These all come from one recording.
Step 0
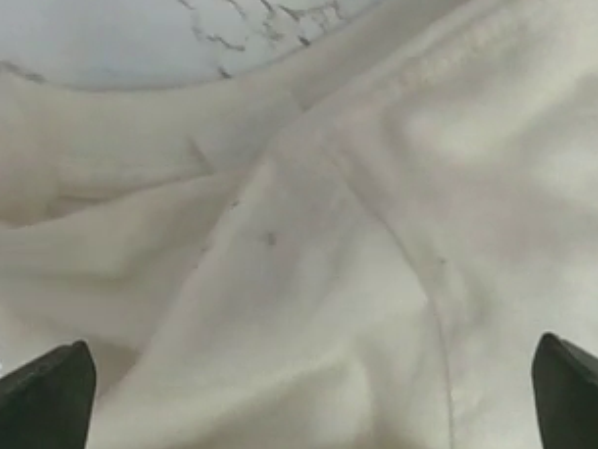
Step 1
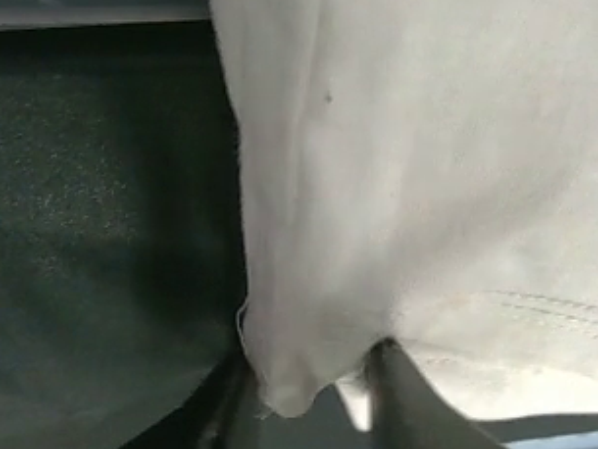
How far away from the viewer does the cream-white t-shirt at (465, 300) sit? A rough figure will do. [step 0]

236 millimeters

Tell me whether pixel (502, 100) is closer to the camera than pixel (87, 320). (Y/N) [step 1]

Y

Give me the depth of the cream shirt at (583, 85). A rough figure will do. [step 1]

111 millimeters

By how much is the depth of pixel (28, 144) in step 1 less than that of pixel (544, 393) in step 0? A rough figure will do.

30 millimeters

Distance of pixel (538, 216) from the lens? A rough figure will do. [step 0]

238 millimeters

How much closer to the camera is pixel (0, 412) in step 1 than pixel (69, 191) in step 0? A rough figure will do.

55 millimeters

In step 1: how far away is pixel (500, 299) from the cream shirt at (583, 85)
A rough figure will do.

37 millimeters

